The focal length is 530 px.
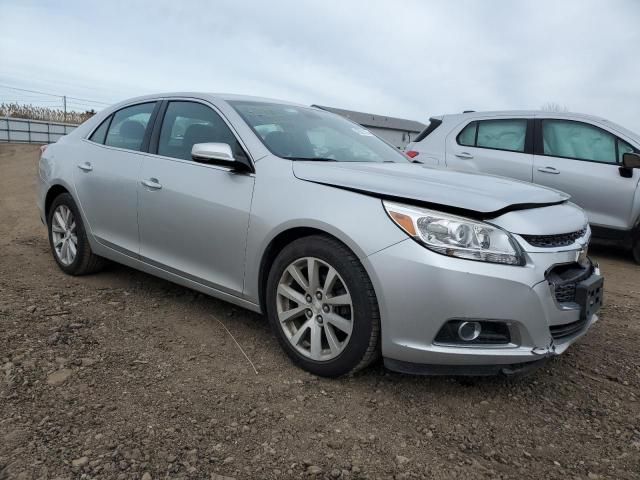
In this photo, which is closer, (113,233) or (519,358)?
(519,358)

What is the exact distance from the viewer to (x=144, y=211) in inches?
143

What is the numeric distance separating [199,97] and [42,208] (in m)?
2.09

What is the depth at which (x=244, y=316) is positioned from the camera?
12.2 feet

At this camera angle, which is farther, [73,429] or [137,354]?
[137,354]

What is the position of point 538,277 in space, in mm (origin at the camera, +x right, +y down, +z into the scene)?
(983, 169, 2398)

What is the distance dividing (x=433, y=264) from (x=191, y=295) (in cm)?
233

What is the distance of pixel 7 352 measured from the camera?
2.95m

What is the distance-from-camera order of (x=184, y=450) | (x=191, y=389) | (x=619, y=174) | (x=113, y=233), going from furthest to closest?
(x=619, y=174), (x=113, y=233), (x=191, y=389), (x=184, y=450)

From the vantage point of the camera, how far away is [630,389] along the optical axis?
9.30 ft

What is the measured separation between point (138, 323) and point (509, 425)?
2.34 m

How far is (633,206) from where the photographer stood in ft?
18.8

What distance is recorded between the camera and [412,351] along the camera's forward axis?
2.46m

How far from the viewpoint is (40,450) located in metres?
2.12

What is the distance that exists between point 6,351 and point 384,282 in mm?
2141

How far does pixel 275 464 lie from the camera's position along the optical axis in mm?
2107

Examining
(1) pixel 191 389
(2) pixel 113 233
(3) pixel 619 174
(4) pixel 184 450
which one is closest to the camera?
(4) pixel 184 450

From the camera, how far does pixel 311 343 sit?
2.78 m

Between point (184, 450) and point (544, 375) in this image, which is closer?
point (184, 450)

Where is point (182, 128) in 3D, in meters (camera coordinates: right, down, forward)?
(-0.95, -0.77, 3.68)

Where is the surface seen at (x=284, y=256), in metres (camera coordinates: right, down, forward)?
(-0.19, 0.09, 2.84)

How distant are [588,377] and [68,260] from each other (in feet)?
12.9

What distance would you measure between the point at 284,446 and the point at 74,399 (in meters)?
1.06
